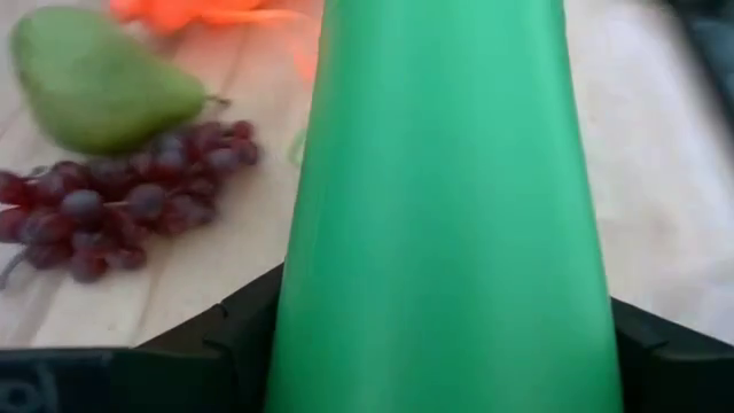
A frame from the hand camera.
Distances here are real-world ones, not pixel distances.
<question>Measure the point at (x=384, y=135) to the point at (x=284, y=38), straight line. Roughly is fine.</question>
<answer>290 millimeters</answer>
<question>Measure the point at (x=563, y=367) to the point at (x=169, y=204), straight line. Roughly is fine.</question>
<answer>198 millimeters</answer>
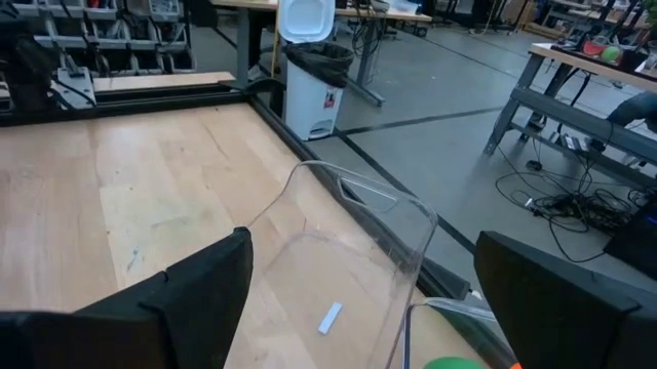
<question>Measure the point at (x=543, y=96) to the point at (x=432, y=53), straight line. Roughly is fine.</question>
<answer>2823 millimeters</answer>
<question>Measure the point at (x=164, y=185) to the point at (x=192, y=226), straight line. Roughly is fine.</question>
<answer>99 millimeters</answer>
